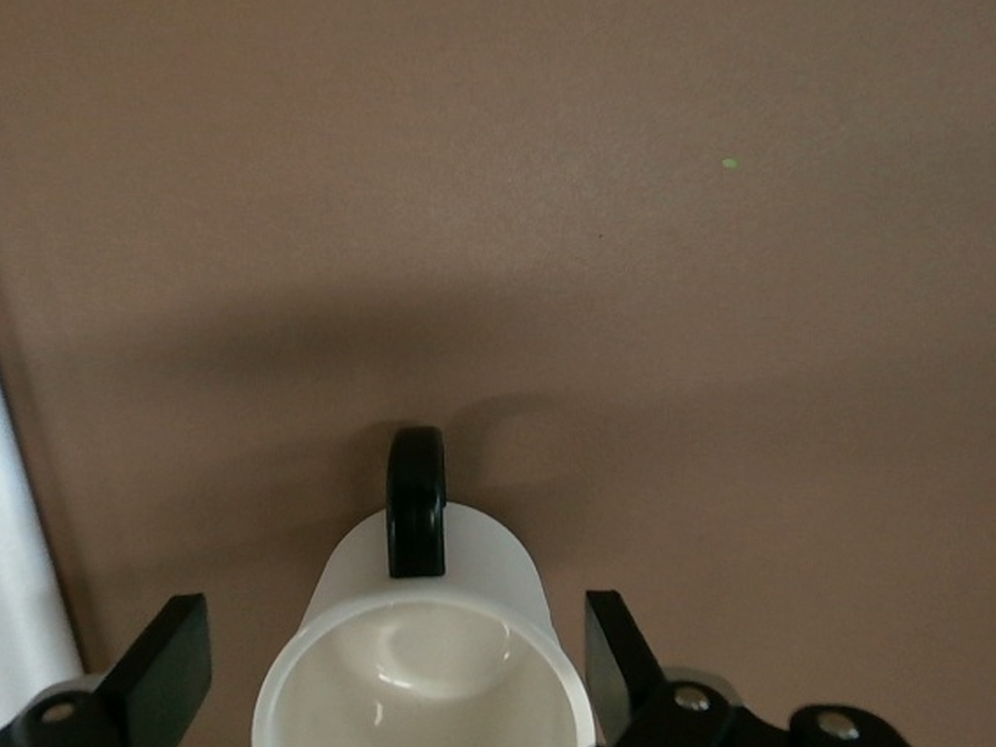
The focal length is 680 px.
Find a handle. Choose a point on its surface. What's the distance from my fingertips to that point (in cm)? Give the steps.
Where the fingertips would meet: pixel (396, 608), depth ~ 16.4 cm
Handle: pixel (415, 467), depth ~ 19.9 cm
Ahead = object depth - fingertip depth = 19.9 - 16.4 = 3.5 cm
Right of the fingertips ~ 0.3 cm
Down from the fingertips ~ -2.9 cm
Total distance = sqrt(ahead**2 + right**2 + down**2) = sqrt(3.5**2 + 0.3**2 + (-2.9)**2) = 4.6 cm
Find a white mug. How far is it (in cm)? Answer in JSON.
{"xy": [420, 679], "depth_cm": 27.3}
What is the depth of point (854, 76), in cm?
24.0
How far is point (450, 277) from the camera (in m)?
0.253
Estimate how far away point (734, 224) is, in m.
0.248
